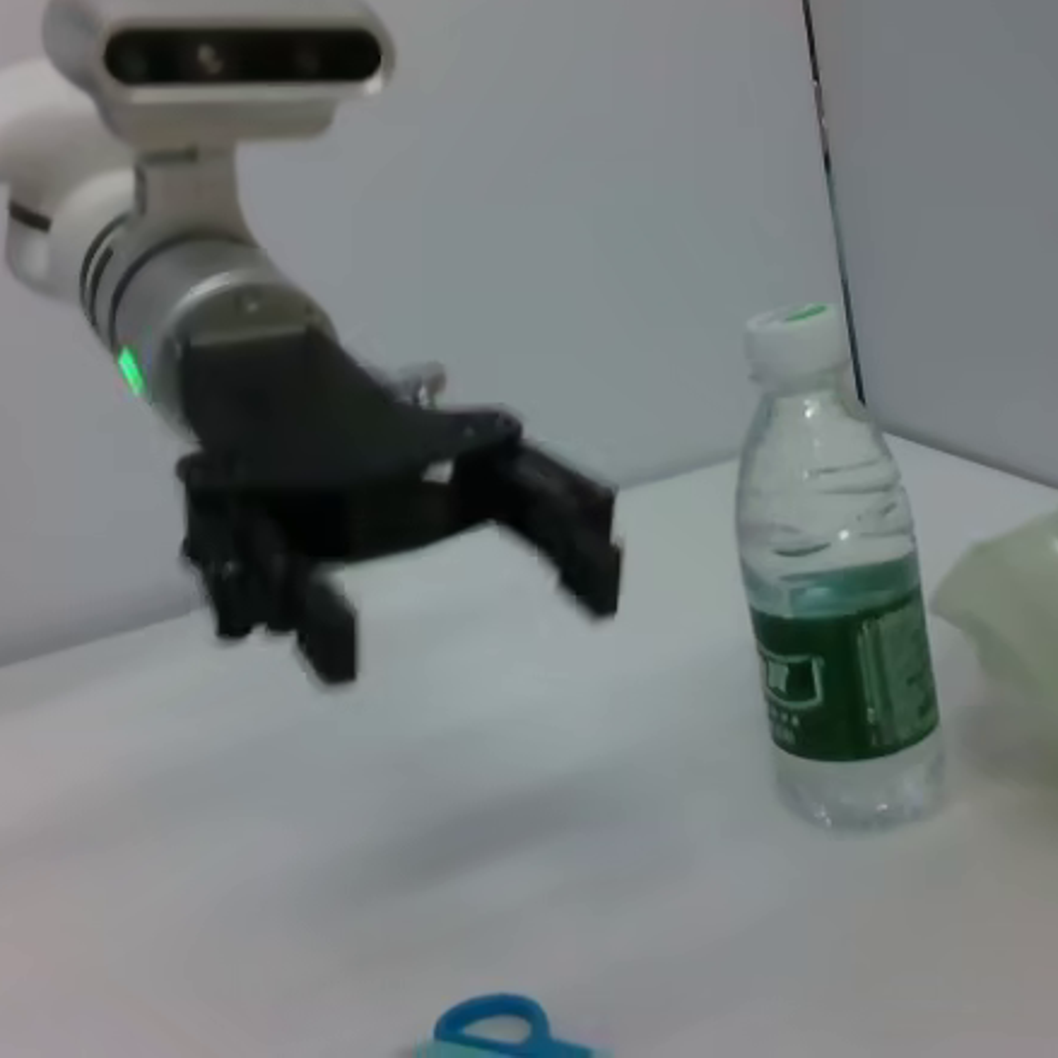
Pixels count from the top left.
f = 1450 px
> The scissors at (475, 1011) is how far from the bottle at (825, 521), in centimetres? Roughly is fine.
It's about 19 centimetres.
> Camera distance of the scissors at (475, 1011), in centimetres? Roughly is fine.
The camera is 44 centimetres from the scissors at (475, 1011).
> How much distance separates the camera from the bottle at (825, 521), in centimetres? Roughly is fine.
Somewhere near 48 centimetres.
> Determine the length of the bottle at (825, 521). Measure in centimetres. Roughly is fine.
Somewhere around 18 centimetres.
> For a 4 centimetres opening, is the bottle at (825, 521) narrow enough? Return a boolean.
false
